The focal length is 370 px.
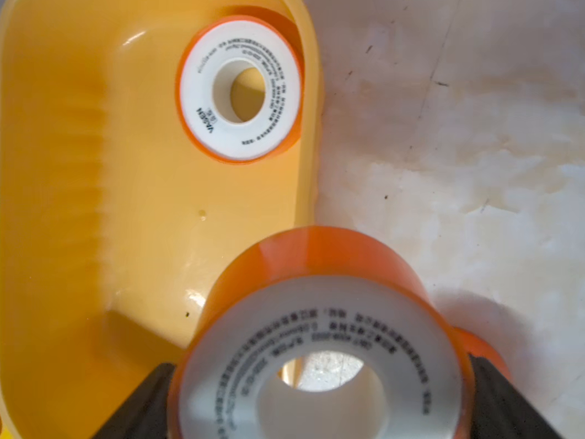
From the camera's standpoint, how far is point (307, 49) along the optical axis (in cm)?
14.0

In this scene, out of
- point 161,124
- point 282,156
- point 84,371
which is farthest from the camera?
point 84,371

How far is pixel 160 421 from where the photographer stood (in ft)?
0.29

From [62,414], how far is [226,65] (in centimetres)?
20.7

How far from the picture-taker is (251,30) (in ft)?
0.60

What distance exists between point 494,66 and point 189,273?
0.692ft

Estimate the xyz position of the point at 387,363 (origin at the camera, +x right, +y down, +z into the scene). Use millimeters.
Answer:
(23, 31, 90)

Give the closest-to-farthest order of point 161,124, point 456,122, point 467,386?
point 467,386 → point 456,122 → point 161,124

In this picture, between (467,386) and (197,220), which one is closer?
(467,386)

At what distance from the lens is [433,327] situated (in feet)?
0.28

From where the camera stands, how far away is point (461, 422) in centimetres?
8.8

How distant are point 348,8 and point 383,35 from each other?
24 millimetres

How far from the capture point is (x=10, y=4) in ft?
0.58

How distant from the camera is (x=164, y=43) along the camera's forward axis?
224mm

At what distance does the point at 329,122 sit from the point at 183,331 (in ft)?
0.52

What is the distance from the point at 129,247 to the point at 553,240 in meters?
0.25

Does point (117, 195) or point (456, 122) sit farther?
point (117, 195)

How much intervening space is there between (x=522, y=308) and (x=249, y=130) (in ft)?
0.55

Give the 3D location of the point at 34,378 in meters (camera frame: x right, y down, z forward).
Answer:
(-0.145, 0.082, 0.234)

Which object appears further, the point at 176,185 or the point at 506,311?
the point at 176,185

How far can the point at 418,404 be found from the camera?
3.59 inches

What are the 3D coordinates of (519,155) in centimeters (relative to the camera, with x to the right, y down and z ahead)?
(11.6, -3.1, 17.8)

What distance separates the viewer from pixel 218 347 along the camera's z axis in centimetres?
8.9
